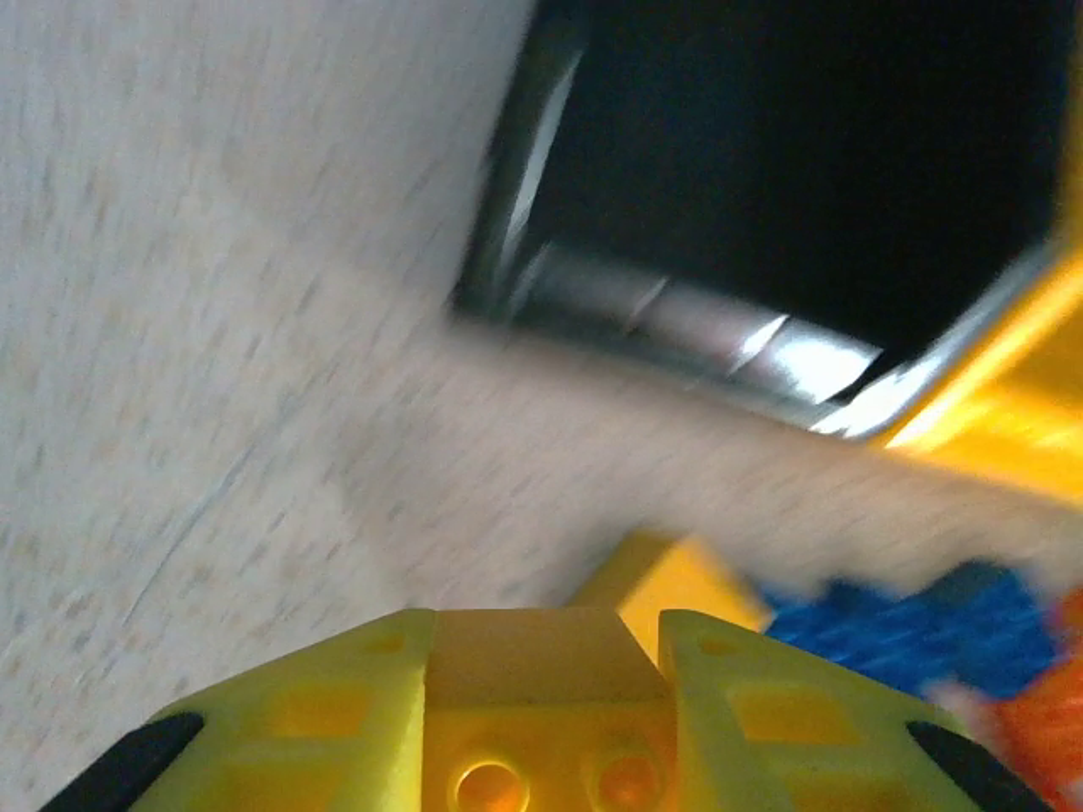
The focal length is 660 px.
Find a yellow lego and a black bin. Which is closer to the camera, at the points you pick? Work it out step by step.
Yellow lego: at (542, 675), depth ≈ 7.1 cm
Black bin: at (794, 154), depth ≈ 21.2 cm
Comparison: 7.1 < 21.2
Answer: yellow lego
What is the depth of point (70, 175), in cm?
16.7
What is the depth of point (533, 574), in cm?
18.5
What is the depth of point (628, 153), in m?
0.20
